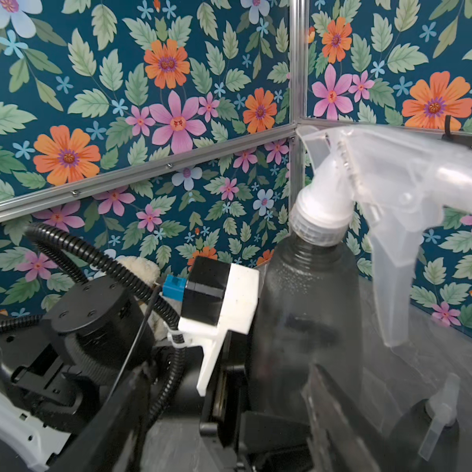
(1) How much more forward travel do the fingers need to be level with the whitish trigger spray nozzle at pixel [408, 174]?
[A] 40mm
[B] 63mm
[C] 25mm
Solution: C
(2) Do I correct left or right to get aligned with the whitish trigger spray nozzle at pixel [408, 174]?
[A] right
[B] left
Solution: A
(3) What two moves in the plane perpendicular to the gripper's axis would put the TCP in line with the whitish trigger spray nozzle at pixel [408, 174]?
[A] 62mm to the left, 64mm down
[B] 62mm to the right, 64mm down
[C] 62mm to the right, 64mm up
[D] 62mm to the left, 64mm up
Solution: C
